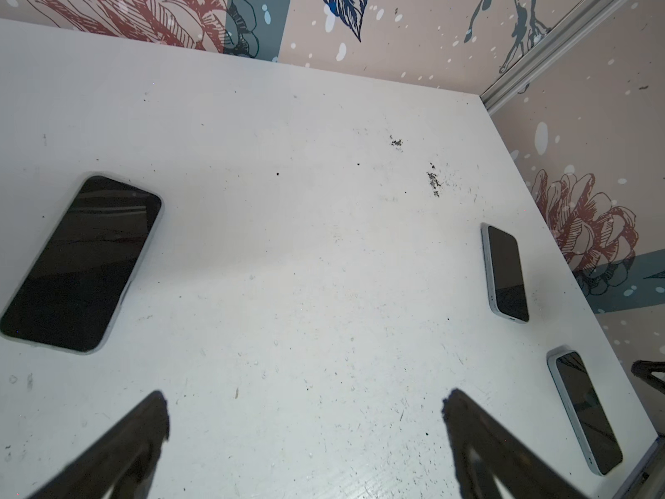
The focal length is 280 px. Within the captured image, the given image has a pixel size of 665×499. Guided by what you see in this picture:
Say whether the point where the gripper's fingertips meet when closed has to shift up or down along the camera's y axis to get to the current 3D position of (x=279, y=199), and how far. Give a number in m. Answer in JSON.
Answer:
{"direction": "up", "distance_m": 0.109}

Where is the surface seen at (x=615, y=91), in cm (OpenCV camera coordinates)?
(52.0, -27.5, 57.1)

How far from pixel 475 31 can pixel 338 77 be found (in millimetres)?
288

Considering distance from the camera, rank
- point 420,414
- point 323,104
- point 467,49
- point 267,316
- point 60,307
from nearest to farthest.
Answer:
1. point 60,307
2. point 267,316
3. point 420,414
4. point 323,104
5. point 467,49

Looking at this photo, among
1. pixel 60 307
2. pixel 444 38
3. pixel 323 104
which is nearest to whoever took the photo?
pixel 60 307

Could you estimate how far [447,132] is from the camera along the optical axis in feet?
1.934

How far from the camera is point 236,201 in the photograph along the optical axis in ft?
1.061

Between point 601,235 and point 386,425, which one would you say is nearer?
point 386,425

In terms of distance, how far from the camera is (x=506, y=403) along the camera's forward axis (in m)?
0.412

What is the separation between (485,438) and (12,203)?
0.365 meters

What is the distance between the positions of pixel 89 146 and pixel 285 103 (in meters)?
0.256

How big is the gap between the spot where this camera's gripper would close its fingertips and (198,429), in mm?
202

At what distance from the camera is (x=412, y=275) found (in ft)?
1.350

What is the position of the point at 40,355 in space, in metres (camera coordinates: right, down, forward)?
(-0.231, 0.079, 0.201)

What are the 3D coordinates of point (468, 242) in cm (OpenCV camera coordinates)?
(22.5, -1.2, 49.7)

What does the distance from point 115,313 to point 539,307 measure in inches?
24.36

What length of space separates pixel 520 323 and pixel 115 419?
1.785 ft

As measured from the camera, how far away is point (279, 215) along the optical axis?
1.127 ft

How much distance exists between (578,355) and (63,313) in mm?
691

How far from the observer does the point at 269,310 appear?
11.76 inches

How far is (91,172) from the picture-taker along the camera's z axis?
0.850 ft

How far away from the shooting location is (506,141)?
74.3cm

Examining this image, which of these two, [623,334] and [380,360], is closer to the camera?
[380,360]

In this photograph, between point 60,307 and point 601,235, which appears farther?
point 601,235

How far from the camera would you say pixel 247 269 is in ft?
0.990

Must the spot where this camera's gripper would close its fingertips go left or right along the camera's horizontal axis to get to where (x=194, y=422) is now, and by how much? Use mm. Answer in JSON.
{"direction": "left", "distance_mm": 111}

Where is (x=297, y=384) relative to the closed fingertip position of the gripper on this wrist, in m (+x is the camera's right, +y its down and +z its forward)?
(-0.027, 0.080, 0.193)
